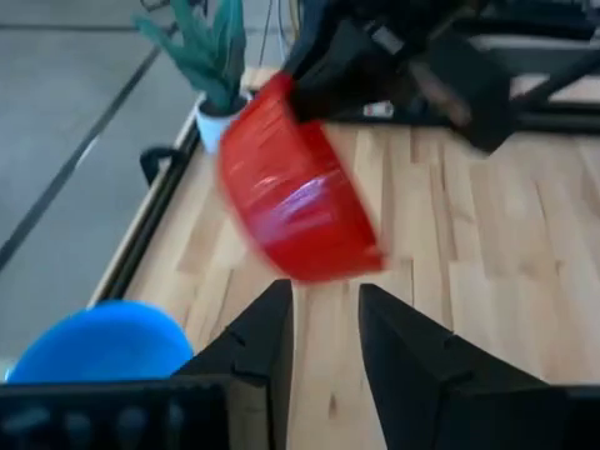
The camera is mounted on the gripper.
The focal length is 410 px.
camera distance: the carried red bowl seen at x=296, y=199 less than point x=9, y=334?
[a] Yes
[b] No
[a]
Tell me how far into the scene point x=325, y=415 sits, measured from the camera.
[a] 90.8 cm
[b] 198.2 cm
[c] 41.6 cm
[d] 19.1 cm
[c]
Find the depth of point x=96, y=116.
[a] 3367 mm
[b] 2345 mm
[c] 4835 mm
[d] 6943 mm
[b]
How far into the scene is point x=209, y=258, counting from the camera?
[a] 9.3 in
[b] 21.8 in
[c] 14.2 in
[b]
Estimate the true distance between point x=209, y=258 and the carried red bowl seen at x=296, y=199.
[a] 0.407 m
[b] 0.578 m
[a]
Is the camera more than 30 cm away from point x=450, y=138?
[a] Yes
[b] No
[a]
